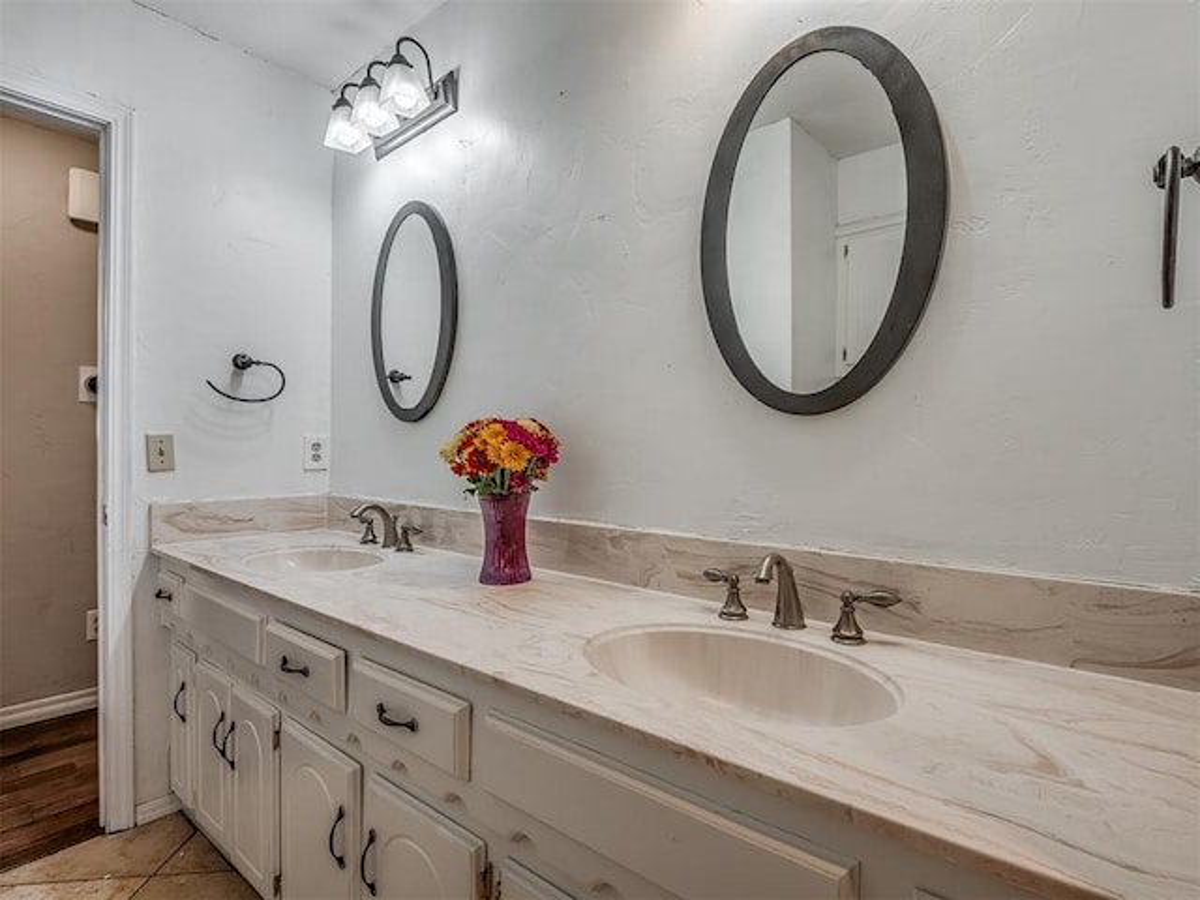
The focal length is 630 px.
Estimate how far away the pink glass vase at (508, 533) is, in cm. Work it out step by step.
Opposite edges: (505, 495), (505, 586)
Real span ≈ 20.1 cm
Apparent span = 586 − 495 = 91 px
Depth = focal length × real span / apparent span = 630 × 20.1 / 91 = 139.2 cm
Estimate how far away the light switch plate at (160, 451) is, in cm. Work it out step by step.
Opposite edges: (160, 434), (160, 473)
Real span ≈ 11.9 cm
Apparent span = 473 − 434 = 39 px
Depth = focal length × real span / apparent span = 630 × 11.9 / 39 = 192.2 cm
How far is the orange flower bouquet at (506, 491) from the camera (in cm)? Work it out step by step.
Opposite edges: (500, 416), (500, 585)
Real span ≈ 37.3 cm
Apparent span = 585 − 416 = 169 px
Depth = focal length × real span / apparent span = 630 × 37.3 / 169 = 139.0 cm
